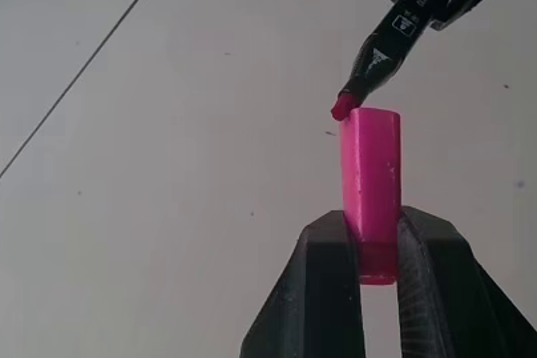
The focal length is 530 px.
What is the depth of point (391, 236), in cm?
9.5
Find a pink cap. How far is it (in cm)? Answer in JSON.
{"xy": [371, 131], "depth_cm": 10.2}
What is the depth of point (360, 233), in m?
0.095
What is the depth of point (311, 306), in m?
0.068
